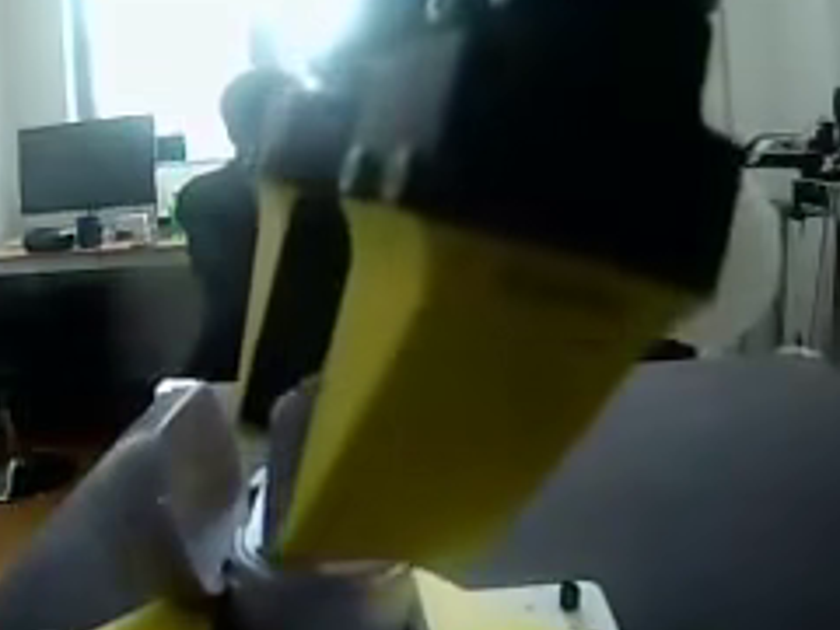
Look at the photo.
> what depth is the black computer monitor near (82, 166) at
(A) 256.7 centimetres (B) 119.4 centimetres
(A)
